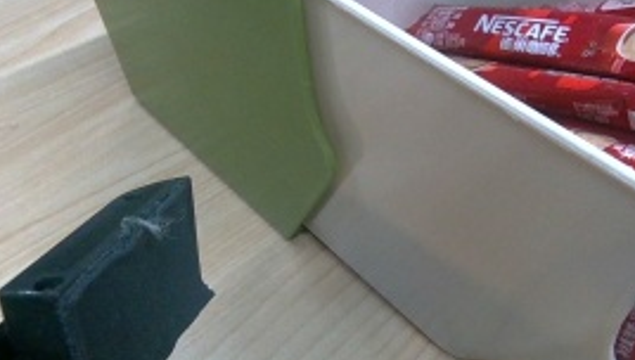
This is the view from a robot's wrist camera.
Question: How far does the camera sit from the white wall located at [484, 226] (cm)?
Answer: 9.9 centimetres

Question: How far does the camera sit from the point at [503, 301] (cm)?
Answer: 11.1 centimetres

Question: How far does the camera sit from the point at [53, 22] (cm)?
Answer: 31.5 centimetres

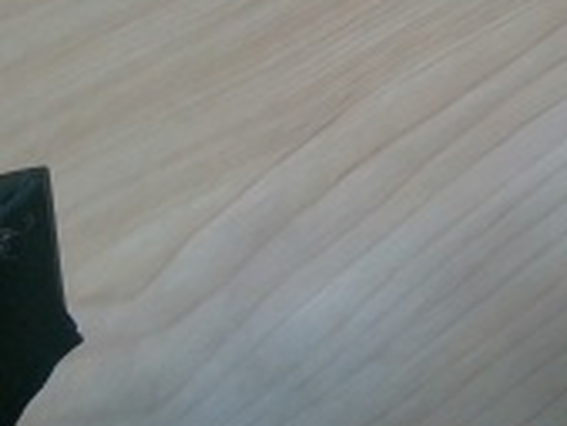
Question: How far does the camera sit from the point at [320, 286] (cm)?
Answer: 14.8 centimetres

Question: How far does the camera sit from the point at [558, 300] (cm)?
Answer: 13.2 centimetres

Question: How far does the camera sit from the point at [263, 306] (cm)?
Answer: 15.0 centimetres

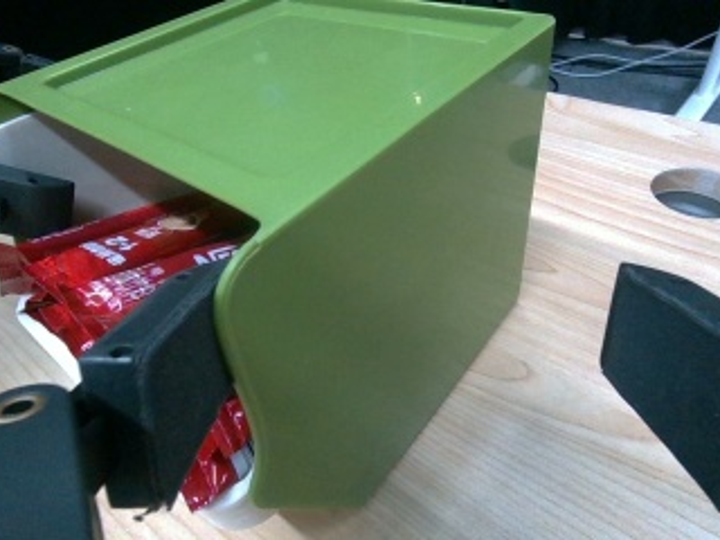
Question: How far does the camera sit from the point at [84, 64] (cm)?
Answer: 16.8 centimetres

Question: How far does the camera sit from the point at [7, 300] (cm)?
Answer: 28.5 centimetres

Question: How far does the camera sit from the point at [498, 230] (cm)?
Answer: 17.5 centimetres

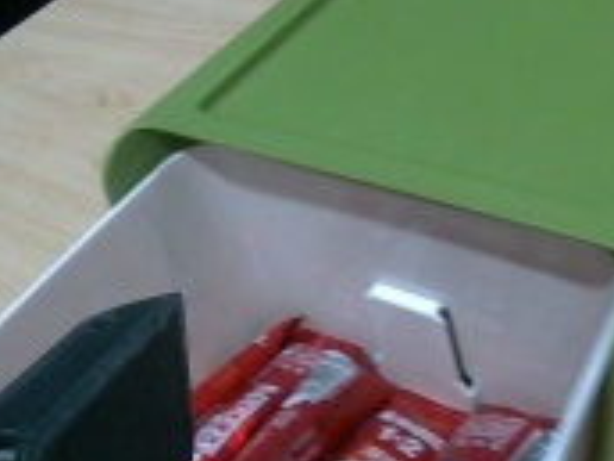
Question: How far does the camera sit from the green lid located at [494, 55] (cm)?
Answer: 20.9 centimetres

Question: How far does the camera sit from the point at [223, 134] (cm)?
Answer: 20.2 centimetres

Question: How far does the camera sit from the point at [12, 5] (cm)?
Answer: 122.4 centimetres

